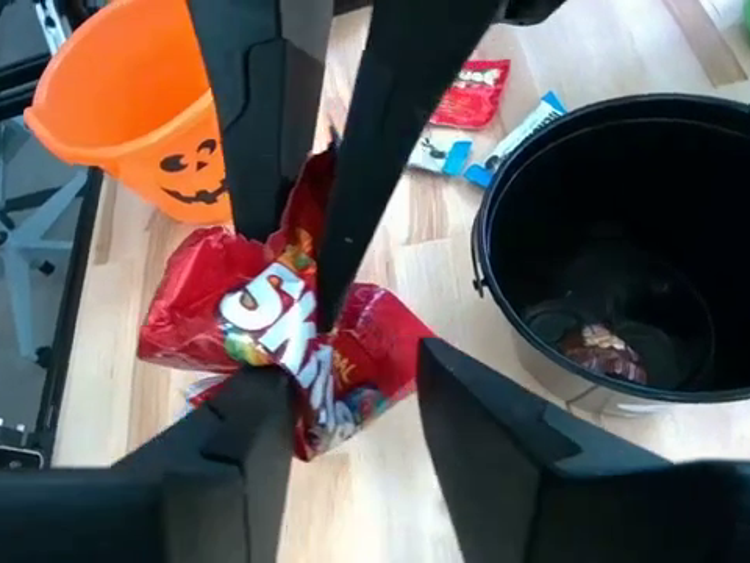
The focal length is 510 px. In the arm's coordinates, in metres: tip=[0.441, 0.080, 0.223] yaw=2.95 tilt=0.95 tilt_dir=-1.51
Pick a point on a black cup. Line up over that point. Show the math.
Black cup: pixel (652, 251)
Spot straight below the gripper: (372, 367)
Error right in the image ≈ 0.131 m
Error up in the image ≈ 0.137 m
Image right, in the arm's axes = (cos(yaw), sin(yaw)) = (cos(2.95), sin(2.95)) = (-0.982, 0.190)
Image up, in the arm's axes = (-sin(yaw), cos(yaw)) = (-0.190, -0.982)
Move = error right × image right + error up × image up = 0.131 × (-0.982, 0.190) + 0.137 × (-0.190, -0.982) = (-0.155, -0.110) m
New position = tip + move = (0.441, 0.080) + (-0.155, -0.110) = (0.286, -0.030) m
Distance to move = √((-0.155)² + (-0.110)²) = 0.190 m
Already lined up (within 0.02 m)? 0.190 ≥ 0.02, so no
